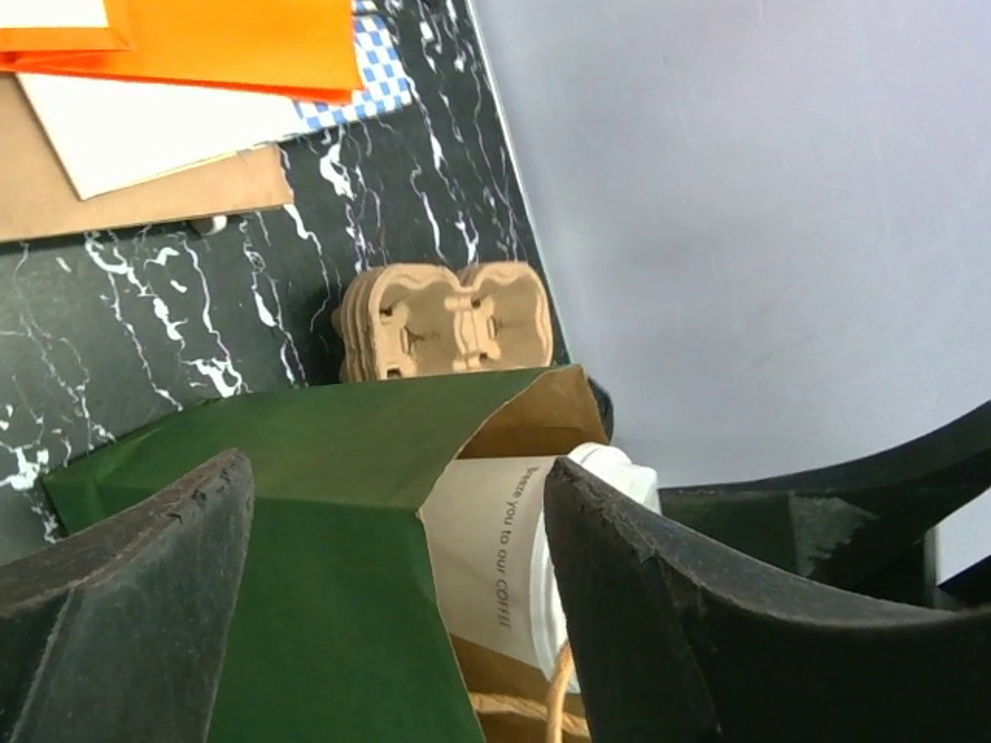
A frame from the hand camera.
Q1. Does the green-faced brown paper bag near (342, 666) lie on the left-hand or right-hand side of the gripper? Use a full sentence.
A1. To center on the green-faced brown paper bag, the arm must translate left.

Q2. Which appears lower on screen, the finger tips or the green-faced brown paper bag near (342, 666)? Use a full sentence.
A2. In the shot, the green-faced brown paper bag near (342, 666) appears lower than the finger tips.

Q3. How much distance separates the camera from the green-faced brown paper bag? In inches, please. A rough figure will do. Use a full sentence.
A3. The green-faced brown paper bag sits 9 inches from the camera.

